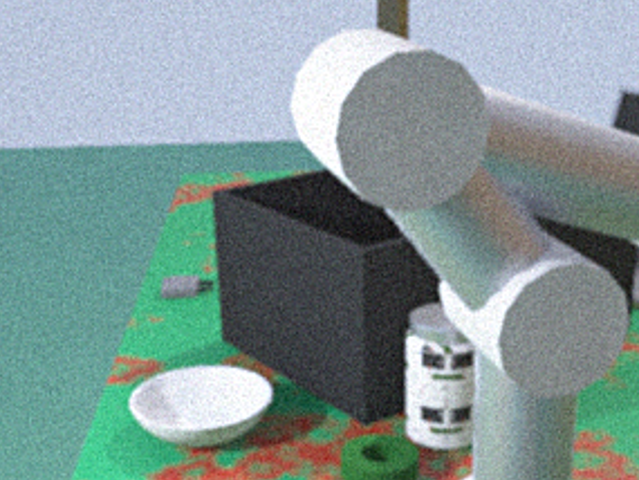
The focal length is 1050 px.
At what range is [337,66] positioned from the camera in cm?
61.4

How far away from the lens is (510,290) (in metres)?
0.65

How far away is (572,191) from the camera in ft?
2.21

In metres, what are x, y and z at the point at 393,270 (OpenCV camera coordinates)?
(0.066, 0.027, 0.932)

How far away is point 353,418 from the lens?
972 mm

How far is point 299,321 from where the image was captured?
1.02 m

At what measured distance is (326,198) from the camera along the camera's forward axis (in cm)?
118.8

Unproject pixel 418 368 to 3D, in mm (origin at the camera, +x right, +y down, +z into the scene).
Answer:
(85, 111, 892)

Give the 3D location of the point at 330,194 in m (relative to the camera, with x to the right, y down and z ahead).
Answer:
(0.013, -0.052, 1.191)

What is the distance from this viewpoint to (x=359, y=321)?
93.1 cm

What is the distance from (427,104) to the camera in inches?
23.22

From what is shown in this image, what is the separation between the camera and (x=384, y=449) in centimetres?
89.0
